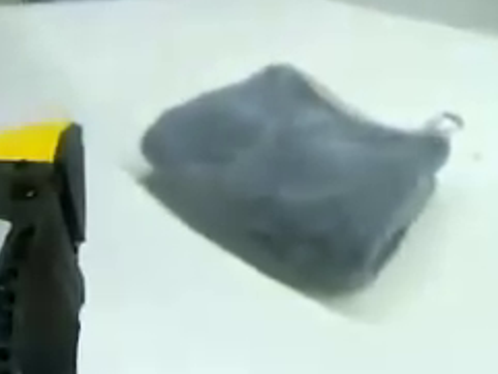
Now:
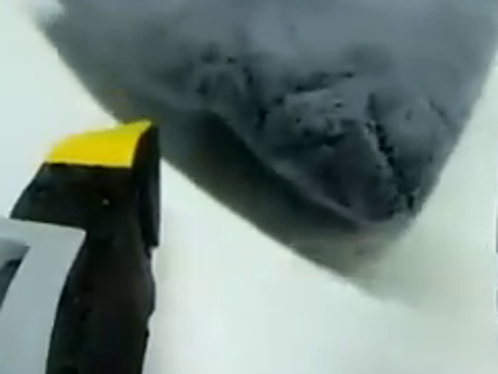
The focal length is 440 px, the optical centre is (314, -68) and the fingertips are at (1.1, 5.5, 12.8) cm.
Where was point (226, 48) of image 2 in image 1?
[264, 198]
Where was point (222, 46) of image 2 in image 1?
[261, 197]
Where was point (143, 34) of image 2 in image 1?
[215, 191]
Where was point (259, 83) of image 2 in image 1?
[279, 217]
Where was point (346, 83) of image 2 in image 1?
[332, 211]
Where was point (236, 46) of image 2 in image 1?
[270, 197]
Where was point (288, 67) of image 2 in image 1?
[293, 209]
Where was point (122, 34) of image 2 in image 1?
[202, 191]
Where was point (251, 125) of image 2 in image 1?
[276, 236]
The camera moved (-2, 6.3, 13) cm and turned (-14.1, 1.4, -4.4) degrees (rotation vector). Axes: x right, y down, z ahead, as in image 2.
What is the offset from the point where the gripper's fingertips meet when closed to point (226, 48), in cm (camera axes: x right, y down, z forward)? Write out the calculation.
Match in image 1: (264, 198)
Lens distortion: too large to triangulate
Depth ~ 14.8 cm
Right of the camera ~ -3.1 cm
Down from the camera ~ 4.1 cm
From the fingertips = (right, down, depth) - fingertips = (-3.1, 4.1, 14.8) - (1.1, 5.5, 12.8) = (-4.2, -1.4, 2.0) cm
Is that point where the fingertips would close? no
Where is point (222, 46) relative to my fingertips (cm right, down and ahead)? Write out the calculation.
Match in image 1: (261, 197)
Lens distortion: too large to triangulate
Depth ~ 14.9 cm
Right of the camera ~ -3.2 cm
Down from the camera ~ 4.0 cm
From the fingertips = (right, down, depth) - fingertips = (-3.2, 4.0, 14.9) - (1.1, 5.5, 12.8) = (-4.3, -1.5, 2.1) cm
Is that point where the fingertips would close? no
